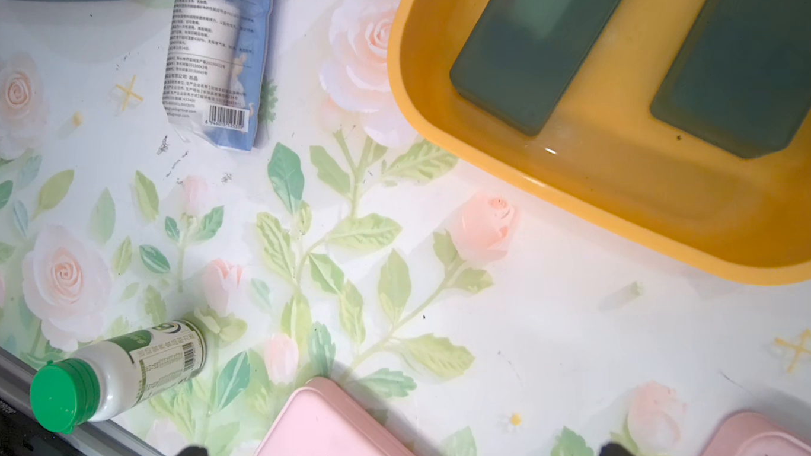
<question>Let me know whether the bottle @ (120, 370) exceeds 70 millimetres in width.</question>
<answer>no</answer>
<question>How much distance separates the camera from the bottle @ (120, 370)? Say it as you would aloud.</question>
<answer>two hundred sixty-eight millimetres</answer>
